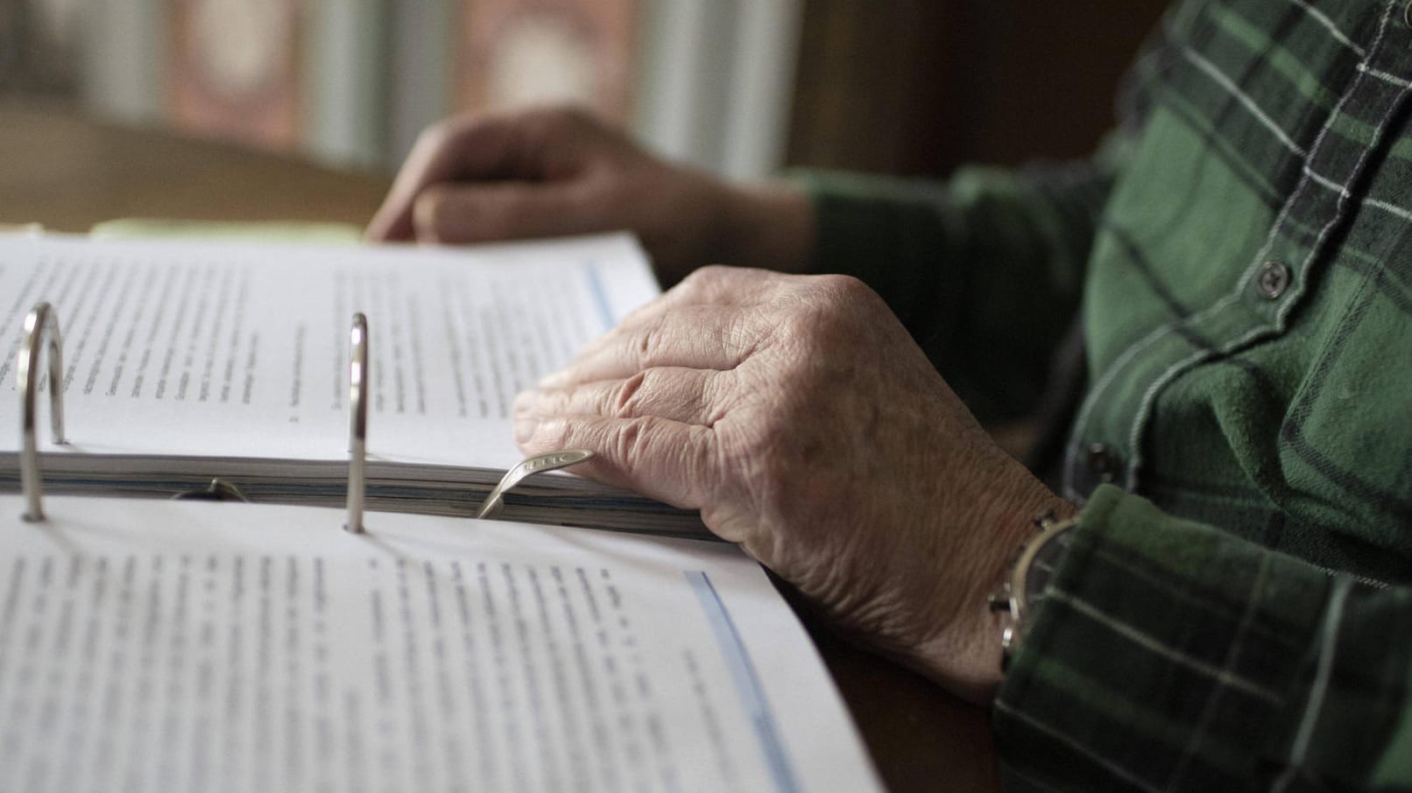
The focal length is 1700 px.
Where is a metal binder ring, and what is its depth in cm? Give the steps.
Position in the image: (357, 421)
Edges: (355, 534), (360, 313)
Apparent size = sqrt((360 - 355)^2 + (534 - 313)^2) = 221 px
True size ≈ 5.5 cm
Distance from the camera = focal length * true size / apparent size = 1700 * 5.5 / 221 = 42.3 cm
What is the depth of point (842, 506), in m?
0.439
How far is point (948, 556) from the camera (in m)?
0.444
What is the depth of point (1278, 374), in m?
0.525
